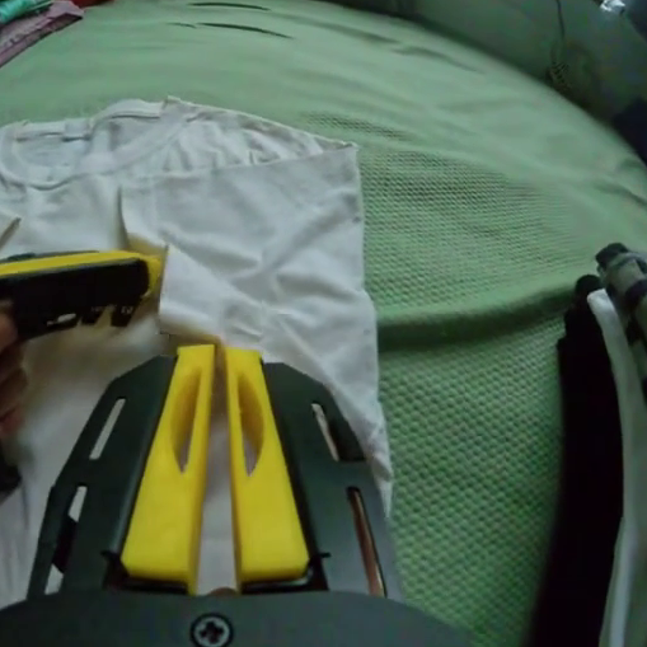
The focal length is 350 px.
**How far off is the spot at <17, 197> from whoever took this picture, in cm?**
Approx. 21.5 centimeters

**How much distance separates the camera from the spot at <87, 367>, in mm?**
Approx. 179 millimeters

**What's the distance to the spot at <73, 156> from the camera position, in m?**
Approx. 0.255 meters

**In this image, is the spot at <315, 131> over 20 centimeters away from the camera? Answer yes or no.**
Yes

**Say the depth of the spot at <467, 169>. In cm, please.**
Approx. 38.2 centimeters

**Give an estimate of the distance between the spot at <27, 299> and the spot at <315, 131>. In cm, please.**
Approx. 32.4 centimeters

